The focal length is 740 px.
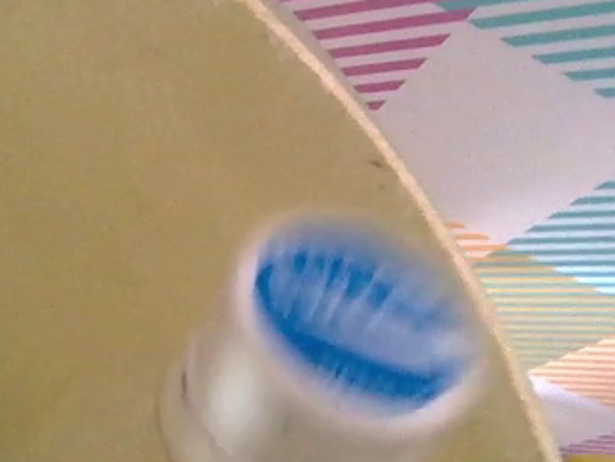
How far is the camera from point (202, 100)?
0.137 metres

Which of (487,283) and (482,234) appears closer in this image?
(482,234)

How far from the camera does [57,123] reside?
15.3 cm

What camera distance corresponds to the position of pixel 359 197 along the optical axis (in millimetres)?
127

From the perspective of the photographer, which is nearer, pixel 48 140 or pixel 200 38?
pixel 200 38

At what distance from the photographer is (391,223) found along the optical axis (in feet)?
0.408

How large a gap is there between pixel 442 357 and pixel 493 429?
0.51 inches

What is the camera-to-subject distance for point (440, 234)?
0.396 feet

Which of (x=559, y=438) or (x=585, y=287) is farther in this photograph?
(x=559, y=438)

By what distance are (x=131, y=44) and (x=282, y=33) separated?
3.2 centimetres

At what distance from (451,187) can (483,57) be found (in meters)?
0.069

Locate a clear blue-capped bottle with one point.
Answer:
[355,329]

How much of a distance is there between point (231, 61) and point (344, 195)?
31mm

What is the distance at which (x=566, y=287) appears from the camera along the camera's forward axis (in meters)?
0.345

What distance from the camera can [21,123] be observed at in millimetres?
156

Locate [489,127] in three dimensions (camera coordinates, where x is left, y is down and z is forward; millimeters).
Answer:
(-64, -37, 270)

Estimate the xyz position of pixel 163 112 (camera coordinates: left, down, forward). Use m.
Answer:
(0.028, -0.023, 0.142)

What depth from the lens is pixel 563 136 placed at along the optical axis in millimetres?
268
